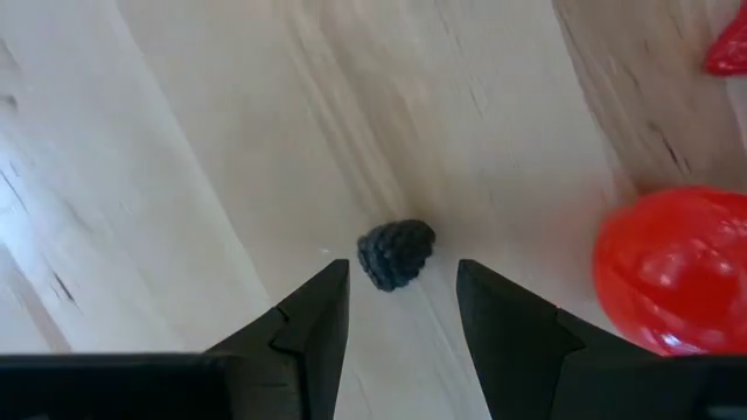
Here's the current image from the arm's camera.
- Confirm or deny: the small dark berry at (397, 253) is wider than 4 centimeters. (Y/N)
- N
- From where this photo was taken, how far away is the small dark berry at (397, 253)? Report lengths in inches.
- Its depth is about 5 inches.
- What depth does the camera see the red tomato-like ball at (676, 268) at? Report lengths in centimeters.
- Somewhere near 11 centimeters.
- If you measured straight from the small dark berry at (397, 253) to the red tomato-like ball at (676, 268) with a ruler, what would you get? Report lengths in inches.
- Roughly 3 inches in a straight line.
